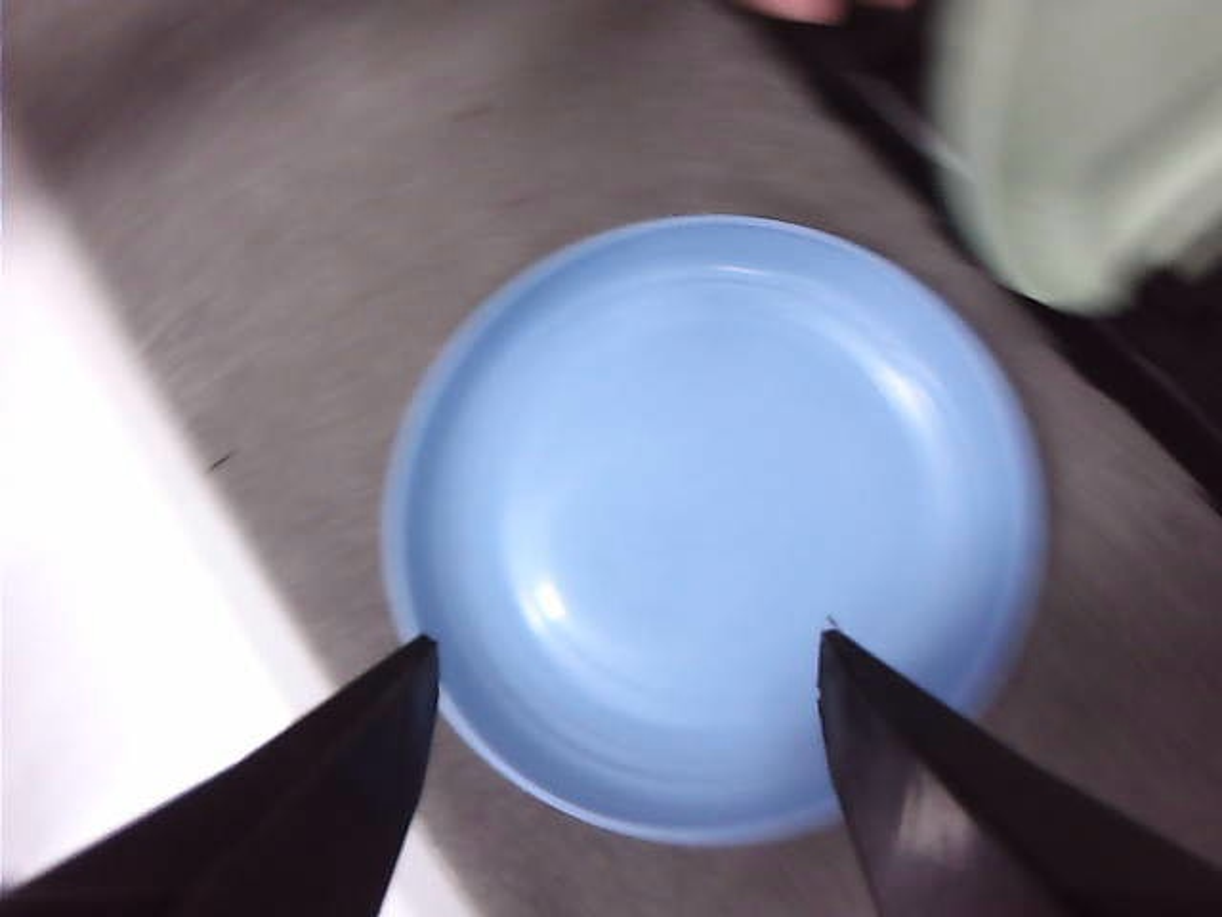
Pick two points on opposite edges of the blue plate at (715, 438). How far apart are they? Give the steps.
Actual size ≈ 20.2 cm
Edge pixels: (447, 718), (966, 328)
Apparent size = √((966 − 447)² + (718 − 328)²) = 649 px
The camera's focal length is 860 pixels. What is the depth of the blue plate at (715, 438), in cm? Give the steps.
Distance from the camera = focal length × actual size ÷ apparent size = 860 × 20.2 ÷ 649 = 26.8 cm
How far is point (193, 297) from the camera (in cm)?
32.7
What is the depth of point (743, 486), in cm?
28.8
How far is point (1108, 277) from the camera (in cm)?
26.9
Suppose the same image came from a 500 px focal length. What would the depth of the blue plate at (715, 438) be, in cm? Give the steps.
Distance from the camera = focal length × actual size ÷ apparent size = 500 × 20.2 ÷ 649 = 15.6 cm
